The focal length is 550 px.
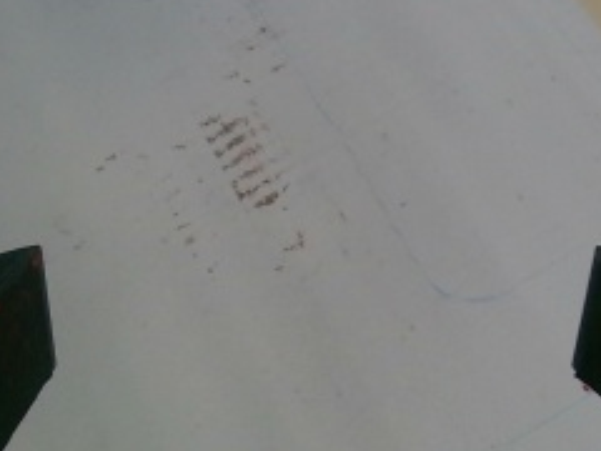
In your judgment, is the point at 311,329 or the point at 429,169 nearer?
the point at 311,329

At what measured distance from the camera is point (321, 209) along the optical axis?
34.4 centimetres

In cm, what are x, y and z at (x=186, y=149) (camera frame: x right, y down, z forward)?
(-7.4, -5.0, 35.0)

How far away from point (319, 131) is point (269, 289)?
0.110 metres

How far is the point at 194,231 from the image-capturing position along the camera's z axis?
0.334 meters

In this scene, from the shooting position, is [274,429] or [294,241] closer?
[274,429]

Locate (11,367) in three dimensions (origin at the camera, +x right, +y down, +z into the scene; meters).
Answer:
(-0.041, 0.020, 0.074)

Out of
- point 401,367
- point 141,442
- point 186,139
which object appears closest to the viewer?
point 141,442

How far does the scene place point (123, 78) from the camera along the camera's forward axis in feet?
1.187

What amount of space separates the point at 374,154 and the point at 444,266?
8.4cm

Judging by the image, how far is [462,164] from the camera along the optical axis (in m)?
0.360

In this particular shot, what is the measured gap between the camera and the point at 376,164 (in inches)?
14.01

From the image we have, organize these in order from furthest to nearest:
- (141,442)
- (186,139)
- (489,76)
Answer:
(489,76), (186,139), (141,442)

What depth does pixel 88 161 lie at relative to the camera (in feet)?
1.125

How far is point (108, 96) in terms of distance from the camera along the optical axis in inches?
14.07

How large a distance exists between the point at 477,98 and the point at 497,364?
0.173m

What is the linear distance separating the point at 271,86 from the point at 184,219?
0.109 m

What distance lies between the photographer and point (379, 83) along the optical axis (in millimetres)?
373

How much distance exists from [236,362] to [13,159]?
0.195 m

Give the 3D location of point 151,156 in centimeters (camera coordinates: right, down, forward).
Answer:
(-9.7, -4.5, 34.7)

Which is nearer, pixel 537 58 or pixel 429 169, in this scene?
pixel 429 169

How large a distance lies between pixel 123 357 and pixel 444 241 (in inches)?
8.08

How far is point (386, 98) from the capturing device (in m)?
0.370
